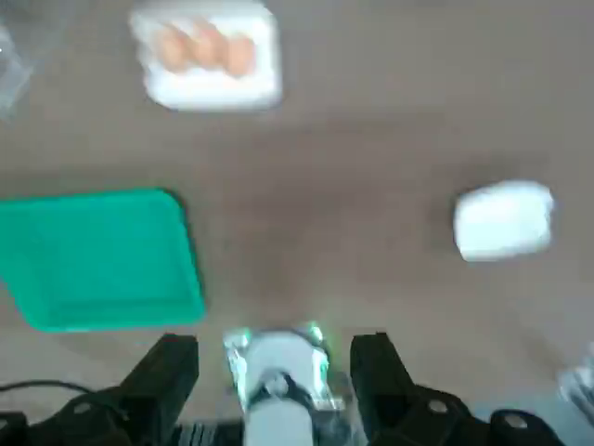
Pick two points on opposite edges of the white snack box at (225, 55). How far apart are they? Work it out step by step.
Physical span ≈ 19.6 cm
Edge pixels: (137, 55), (279, 55)
Span in the image = 279 - 137 = 142 px
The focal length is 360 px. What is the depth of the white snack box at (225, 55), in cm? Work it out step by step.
Depth = focal length * physical span / span in the image = 360 * 19.6 / 142 = 49.7 cm
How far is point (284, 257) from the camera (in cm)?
63.7
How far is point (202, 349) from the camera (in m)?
0.731
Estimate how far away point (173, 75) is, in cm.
48.4
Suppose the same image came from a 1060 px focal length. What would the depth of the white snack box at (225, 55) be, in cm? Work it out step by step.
Depth = focal length * physical span / span in the image = 1060 * 19.6 / 142 = 146.3 cm
